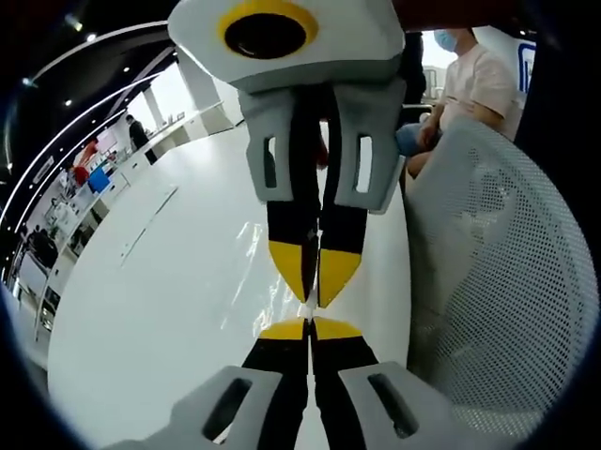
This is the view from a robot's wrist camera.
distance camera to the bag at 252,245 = 28cm
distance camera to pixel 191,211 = 39cm
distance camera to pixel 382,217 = 27cm
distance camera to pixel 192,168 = 58cm
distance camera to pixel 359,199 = 9cm
